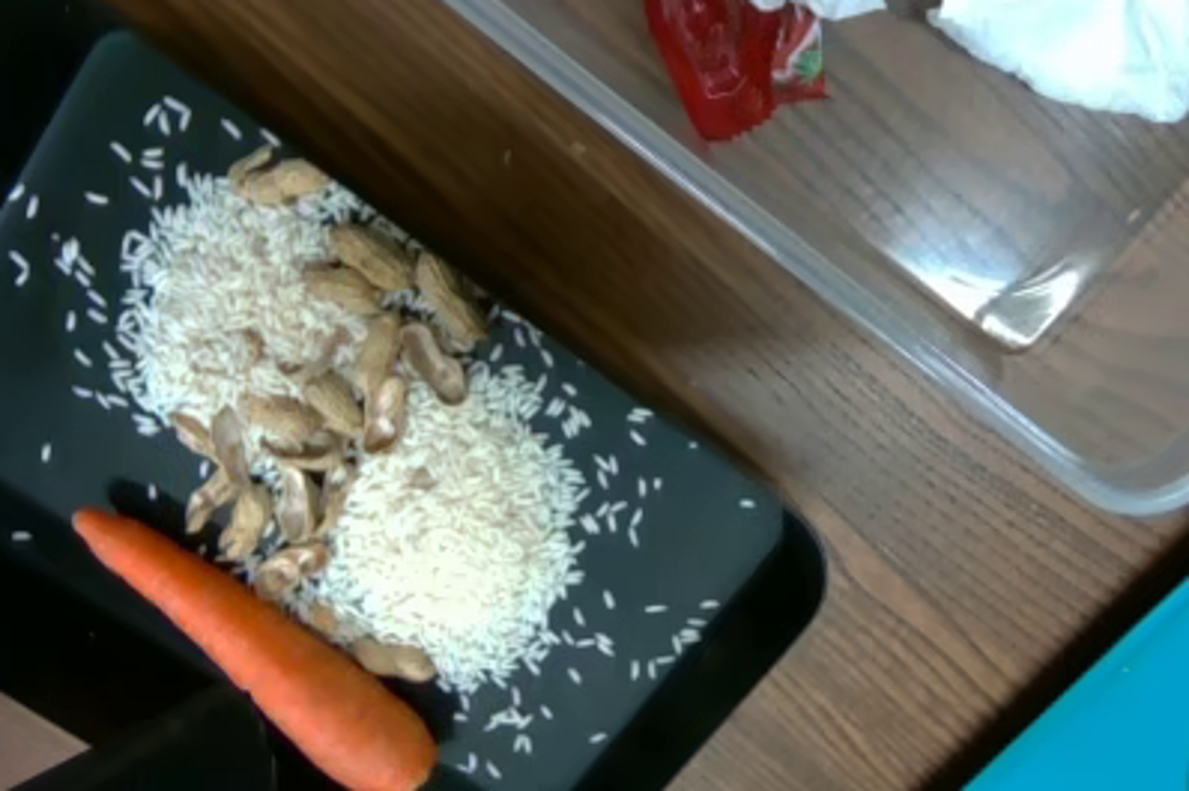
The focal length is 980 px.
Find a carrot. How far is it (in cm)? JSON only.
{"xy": [359, 735], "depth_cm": 30.3}
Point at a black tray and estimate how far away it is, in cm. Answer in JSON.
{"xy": [34, 85], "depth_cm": 26.8}
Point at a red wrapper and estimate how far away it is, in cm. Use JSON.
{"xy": [739, 52], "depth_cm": 23.7}
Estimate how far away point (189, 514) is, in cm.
30.4
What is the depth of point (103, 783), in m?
0.07
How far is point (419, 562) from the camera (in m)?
0.30
